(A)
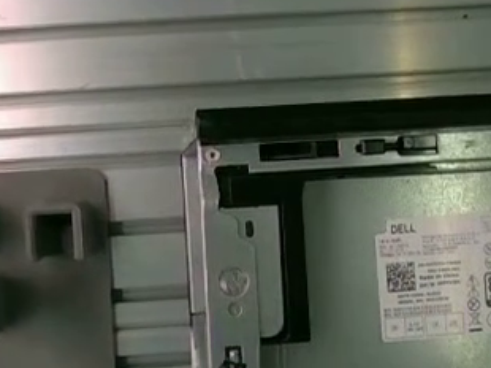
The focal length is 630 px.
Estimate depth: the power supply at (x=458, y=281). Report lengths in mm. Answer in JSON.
{"value_mm": 230}
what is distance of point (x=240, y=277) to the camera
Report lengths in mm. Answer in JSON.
{"value_mm": 207}
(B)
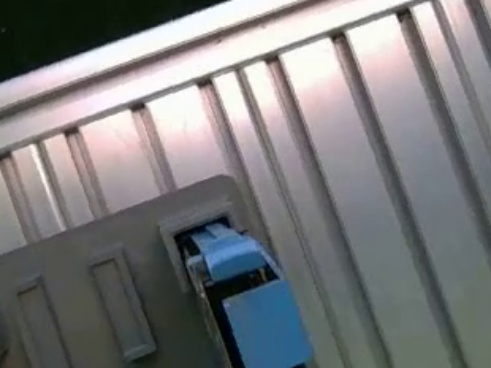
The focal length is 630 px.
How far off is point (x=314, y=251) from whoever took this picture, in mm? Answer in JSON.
{"value_mm": 357}
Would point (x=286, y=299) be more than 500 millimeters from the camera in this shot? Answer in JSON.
{"value": false}
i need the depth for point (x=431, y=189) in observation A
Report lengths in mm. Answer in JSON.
{"value_mm": 228}
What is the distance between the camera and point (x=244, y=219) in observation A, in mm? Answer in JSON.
{"value_mm": 207}
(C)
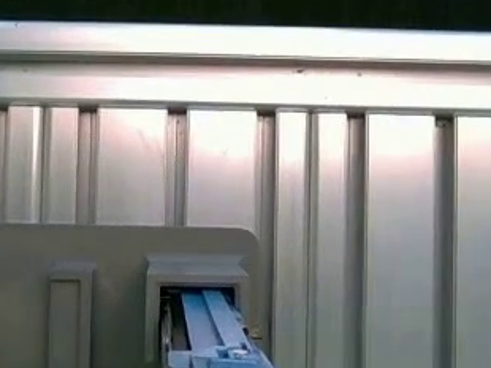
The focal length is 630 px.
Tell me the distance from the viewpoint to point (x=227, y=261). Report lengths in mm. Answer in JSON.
{"value_mm": 268}
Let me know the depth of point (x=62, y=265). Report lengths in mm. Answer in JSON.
{"value_mm": 259}
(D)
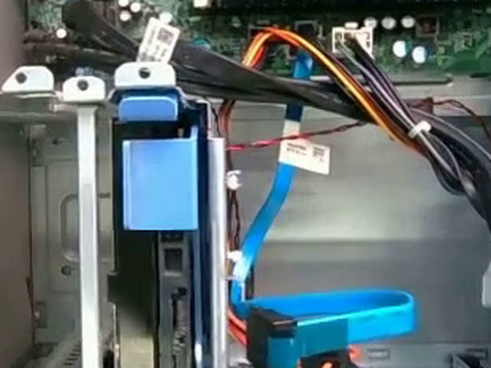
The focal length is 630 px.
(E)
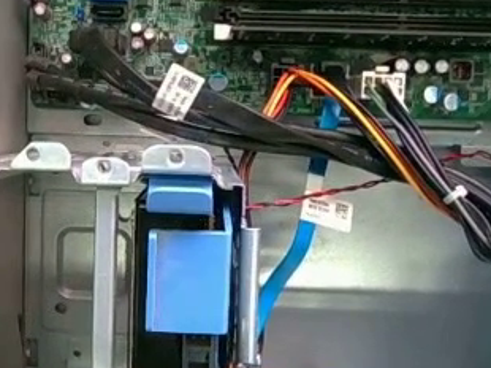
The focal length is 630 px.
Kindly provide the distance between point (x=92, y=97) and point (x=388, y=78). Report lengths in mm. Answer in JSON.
{"value_mm": 126}
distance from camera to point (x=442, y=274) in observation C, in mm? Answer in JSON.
{"value_mm": 291}
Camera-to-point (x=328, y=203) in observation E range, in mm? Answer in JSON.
{"value_mm": 263}
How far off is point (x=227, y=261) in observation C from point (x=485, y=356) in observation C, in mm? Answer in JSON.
{"value_mm": 124}
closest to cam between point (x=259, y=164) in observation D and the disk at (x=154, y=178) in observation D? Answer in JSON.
{"value": "disk at (x=154, y=178) in observation D"}
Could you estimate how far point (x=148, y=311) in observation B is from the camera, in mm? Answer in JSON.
{"value_mm": 336}
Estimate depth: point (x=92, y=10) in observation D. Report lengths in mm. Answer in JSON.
{"value_mm": 260}
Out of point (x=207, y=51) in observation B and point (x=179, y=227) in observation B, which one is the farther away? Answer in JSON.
{"value": "point (x=207, y=51) in observation B"}
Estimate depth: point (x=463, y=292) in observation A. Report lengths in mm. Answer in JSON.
{"value_mm": 231}
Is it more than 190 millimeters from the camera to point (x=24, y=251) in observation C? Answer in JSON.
{"value": true}
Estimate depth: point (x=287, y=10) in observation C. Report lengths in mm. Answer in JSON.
{"value_mm": 1104}
